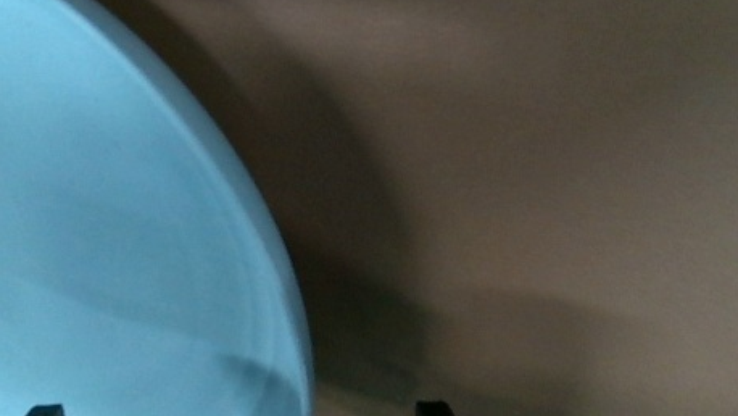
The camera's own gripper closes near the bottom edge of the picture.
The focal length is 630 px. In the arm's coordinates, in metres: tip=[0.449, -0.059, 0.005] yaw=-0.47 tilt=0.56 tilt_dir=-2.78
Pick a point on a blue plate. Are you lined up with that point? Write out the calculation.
Blue plate: at (7, 218)
Where the gripper would land: (255, 392)
Error right in the image ≈ -0.082 m
Error up in the image ≈ 0.033 m
Image right, in the arm's axes = (cos(yaw), sin(yaw)) = (cos(-0.47), sin(-0.47)) = (0.892, -0.453)
Image up, in the arm's axes = (-sin(yaw), cos(yaw)) = (0.453, 0.892)
Move = error right × image right + error up × image up = -0.082 × (0.892, -0.453) + 0.033 × (0.453, 0.892) = (-0.058, 0.067) m
New position = tip + move = (0.449, -0.059) + (-0.058, 0.067) = (0.391, 0.008) m
Length of the move = √((-0.058)² + 0.067²) = 0.089 m
Lined up (within 0.02 m)? 0.089 ≥ 0.02, so no
